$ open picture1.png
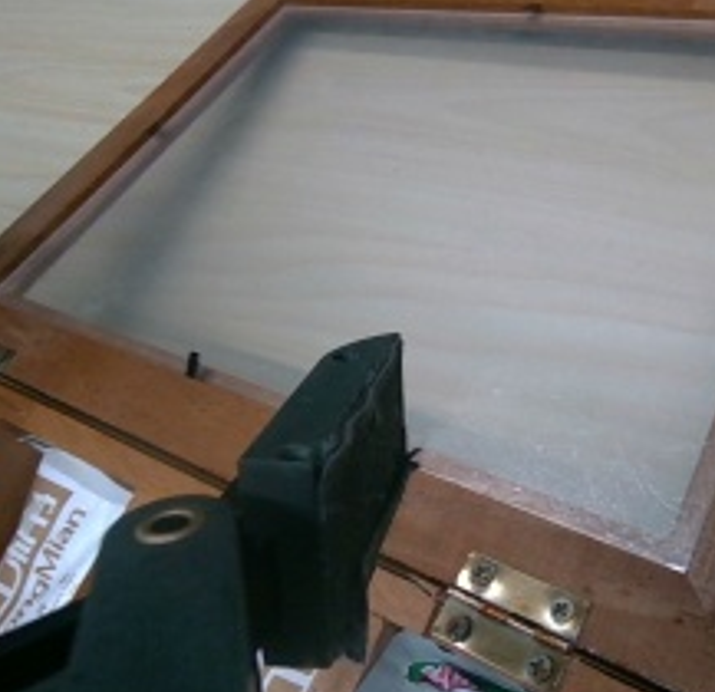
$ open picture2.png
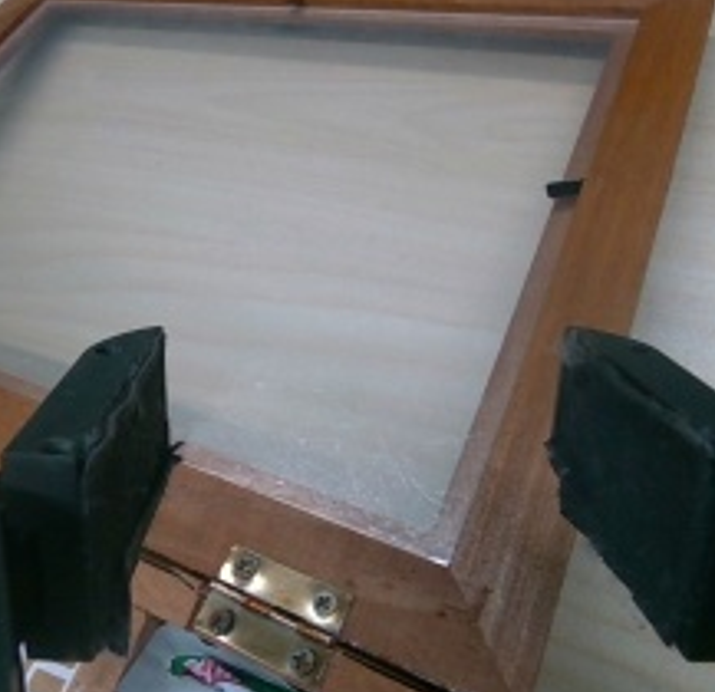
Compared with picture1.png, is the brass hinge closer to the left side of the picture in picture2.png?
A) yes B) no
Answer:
A) yes
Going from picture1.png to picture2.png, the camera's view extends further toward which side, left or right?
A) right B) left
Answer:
A) right
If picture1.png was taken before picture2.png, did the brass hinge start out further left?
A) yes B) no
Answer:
B) no
